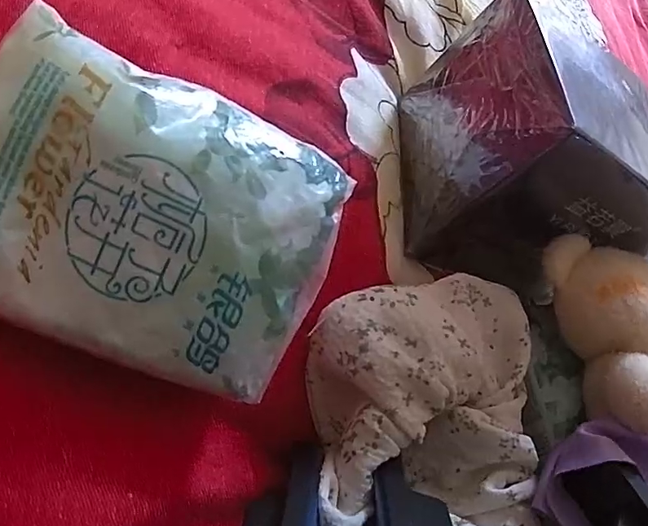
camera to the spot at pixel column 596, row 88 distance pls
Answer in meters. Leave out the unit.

0.121

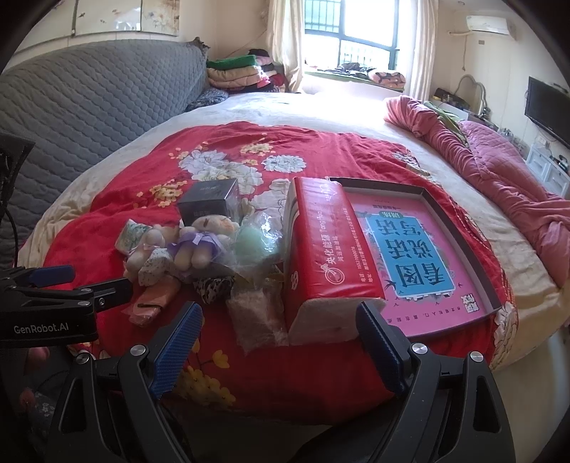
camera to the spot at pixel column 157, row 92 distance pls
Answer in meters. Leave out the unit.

0.861

